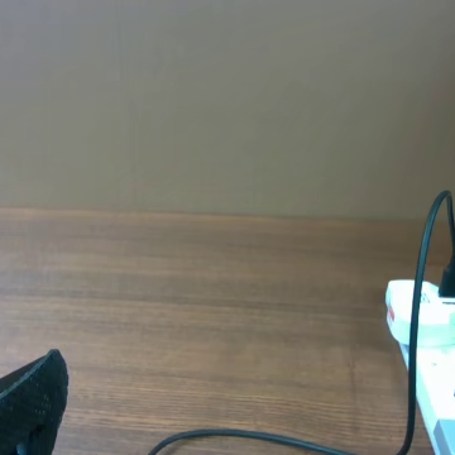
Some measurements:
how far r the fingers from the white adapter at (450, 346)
29 centimeters away.
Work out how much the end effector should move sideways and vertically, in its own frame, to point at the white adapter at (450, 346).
The gripper should go 15 centimeters right and 16 centimeters down.
